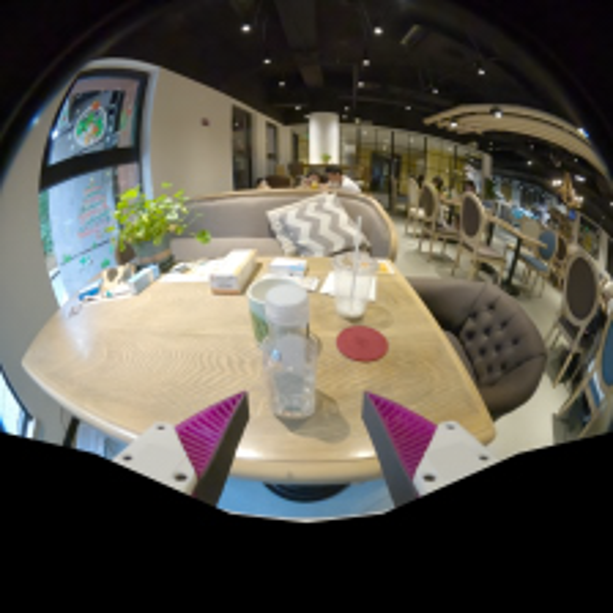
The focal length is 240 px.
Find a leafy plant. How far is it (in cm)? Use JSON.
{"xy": [138, 217], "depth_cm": 55.7}
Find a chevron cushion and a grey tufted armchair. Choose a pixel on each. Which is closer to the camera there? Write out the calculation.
Chevron cushion: pixel (316, 225), depth ≈ 130.2 cm
Grey tufted armchair: pixel (502, 348), depth ≈ 55.4 cm
Comparison: 55.4 < 130.2
Answer: grey tufted armchair
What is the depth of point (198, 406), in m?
0.280
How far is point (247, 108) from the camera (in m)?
3.165
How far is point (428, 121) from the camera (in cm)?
386.8
